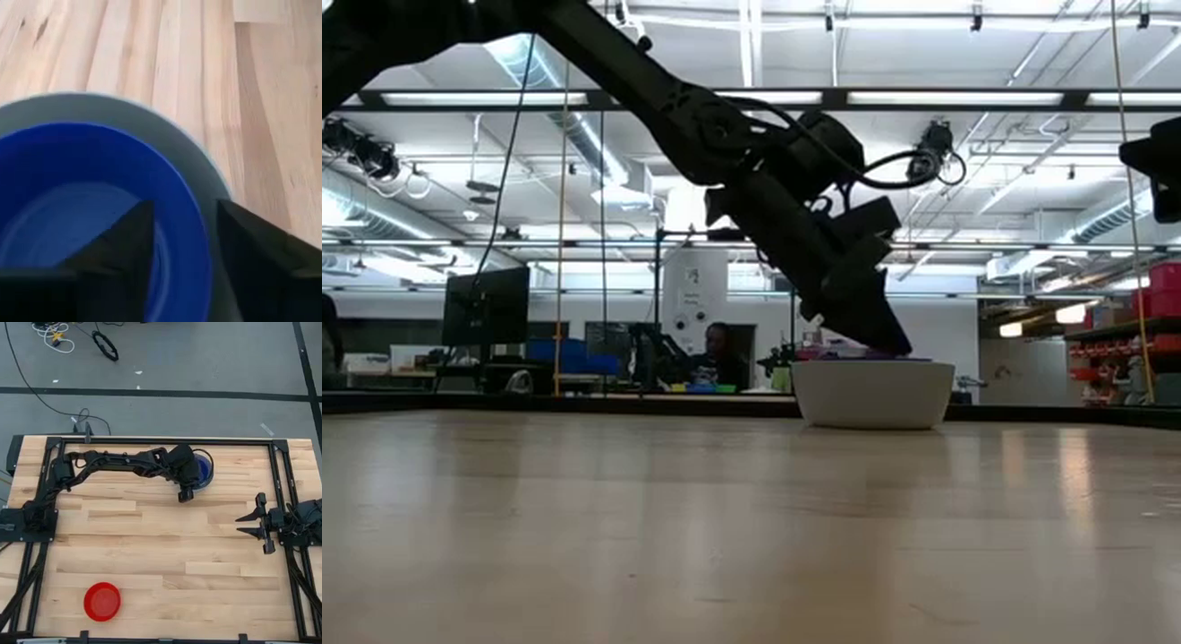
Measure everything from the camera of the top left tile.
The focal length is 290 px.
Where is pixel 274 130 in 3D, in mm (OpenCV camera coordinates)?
(84, -23, 214)

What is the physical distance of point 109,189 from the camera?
0.177 meters

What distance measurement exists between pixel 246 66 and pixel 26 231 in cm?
20.8

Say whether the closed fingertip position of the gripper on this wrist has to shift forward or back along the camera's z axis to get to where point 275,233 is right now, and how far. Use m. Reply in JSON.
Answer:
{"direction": "back", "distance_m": 0.034}

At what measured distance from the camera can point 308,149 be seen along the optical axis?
20.6cm

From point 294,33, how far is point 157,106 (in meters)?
0.147

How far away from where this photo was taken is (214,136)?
8.39 inches

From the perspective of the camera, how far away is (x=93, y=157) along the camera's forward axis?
167 mm

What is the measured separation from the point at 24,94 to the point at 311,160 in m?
0.227

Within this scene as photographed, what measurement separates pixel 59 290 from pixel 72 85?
22.7 cm

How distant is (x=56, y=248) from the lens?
0.554 ft

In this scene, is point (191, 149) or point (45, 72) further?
point (45, 72)

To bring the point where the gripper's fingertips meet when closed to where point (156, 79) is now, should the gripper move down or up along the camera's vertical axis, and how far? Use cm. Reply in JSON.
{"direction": "up", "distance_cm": 8.8}

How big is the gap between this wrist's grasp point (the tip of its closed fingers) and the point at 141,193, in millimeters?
60

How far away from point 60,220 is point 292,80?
0.206m

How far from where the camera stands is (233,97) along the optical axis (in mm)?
229

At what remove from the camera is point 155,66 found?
0.247 metres

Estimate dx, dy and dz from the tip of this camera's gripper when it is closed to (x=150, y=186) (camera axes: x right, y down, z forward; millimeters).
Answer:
(-16, -6, 47)

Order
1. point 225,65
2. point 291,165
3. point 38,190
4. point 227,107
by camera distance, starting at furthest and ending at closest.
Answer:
point 225,65 > point 227,107 > point 291,165 > point 38,190

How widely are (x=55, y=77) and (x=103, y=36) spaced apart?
6.1cm

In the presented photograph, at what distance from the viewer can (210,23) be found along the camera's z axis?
27.1cm

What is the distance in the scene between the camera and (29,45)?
0.864 ft

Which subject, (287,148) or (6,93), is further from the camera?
(6,93)

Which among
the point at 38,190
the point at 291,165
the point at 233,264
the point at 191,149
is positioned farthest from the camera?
the point at 291,165

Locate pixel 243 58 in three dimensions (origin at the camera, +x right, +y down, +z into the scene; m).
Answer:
(0.071, -0.088, 0.248)

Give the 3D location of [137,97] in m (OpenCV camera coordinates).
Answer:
(-0.019, -0.050, 0.232)

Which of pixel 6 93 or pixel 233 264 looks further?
pixel 6 93
